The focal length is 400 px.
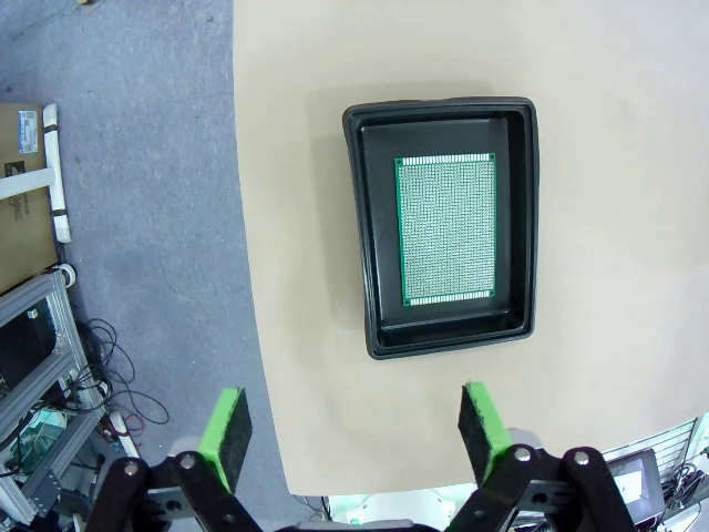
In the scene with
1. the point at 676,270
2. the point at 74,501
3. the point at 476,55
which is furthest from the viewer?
the point at 74,501

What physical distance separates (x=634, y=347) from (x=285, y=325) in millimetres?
369

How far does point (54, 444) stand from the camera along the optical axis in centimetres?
98.6

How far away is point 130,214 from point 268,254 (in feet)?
3.610

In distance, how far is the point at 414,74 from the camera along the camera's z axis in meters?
0.267

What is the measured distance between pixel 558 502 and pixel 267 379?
0.296 meters

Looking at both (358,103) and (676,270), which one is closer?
(358,103)

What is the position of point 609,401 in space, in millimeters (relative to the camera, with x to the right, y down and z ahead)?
(297, 152, 381)

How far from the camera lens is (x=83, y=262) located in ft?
3.963

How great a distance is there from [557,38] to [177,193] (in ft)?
3.763

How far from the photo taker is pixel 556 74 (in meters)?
0.267

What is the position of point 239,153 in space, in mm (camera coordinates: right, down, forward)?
(-86, -88, 282)

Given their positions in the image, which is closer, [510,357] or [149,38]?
[510,357]

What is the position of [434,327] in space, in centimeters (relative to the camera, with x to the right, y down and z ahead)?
(6.7, 4.7, 32.7)

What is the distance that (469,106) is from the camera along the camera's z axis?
250 mm

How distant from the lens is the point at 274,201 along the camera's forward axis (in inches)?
11.63

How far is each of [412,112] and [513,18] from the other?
12.5cm

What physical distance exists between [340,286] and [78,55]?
134.5 cm

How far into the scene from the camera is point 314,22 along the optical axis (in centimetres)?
25.1

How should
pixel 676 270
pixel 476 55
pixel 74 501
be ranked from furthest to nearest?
pixel 74 501 → pixel 676 270 → pixel 476 55

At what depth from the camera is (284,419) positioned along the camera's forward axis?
365mm

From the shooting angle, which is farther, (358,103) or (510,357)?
(510,357)

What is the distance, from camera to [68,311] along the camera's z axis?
1.138m
